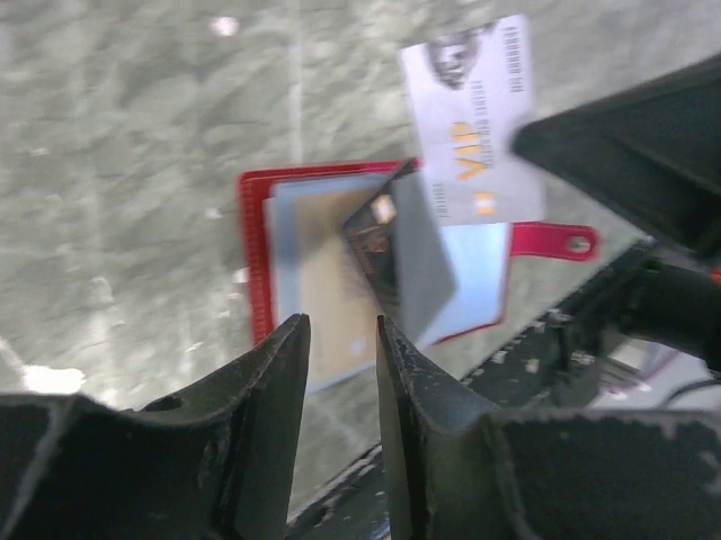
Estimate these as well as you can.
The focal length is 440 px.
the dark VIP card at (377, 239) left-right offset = 0.7 centimeters right.
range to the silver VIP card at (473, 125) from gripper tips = 10.7 centimeters.
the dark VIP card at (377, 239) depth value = 21.3 centimeters.
